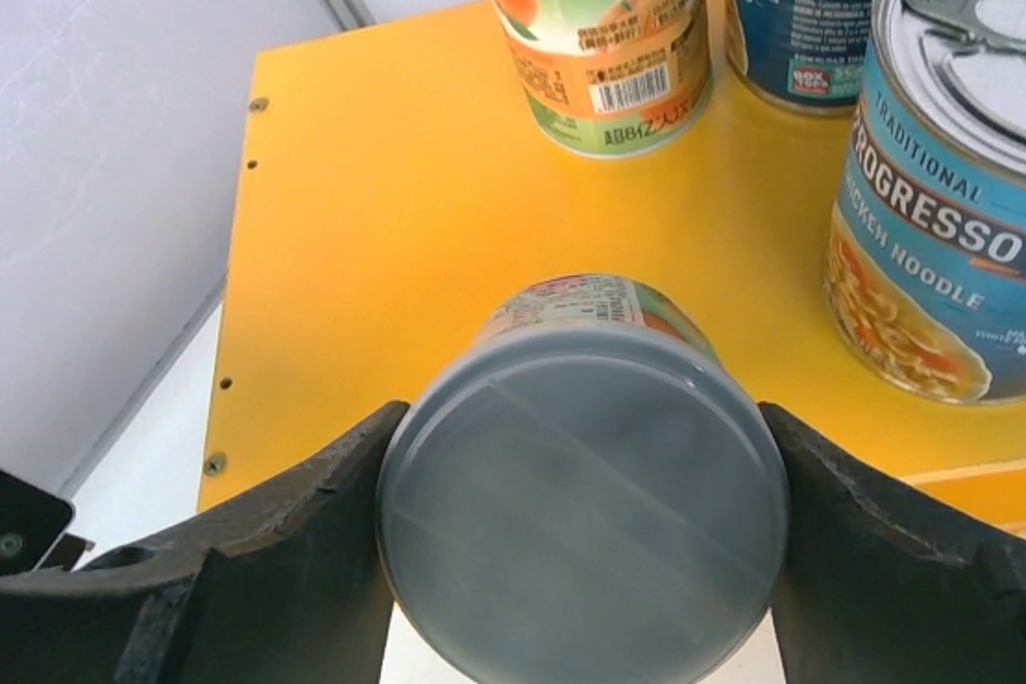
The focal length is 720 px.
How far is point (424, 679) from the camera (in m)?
0.546
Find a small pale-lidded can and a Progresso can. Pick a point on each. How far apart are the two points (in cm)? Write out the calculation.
Small pale-lidded can: at (581, 487), depth ≈ 11.1 cm
Progresso can: at (1004, 233), depth ≈ 13.9 cm
Offset across the image ≈ 9.2 cm
Depth offset = 13.9 - 11.1 = 2.8 cm
Total distance = √(offset across the image² + depth offset²) = √(9.2² + 2.8²) = 9.6 cm
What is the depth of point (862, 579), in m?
0.086
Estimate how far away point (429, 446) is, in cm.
11.0
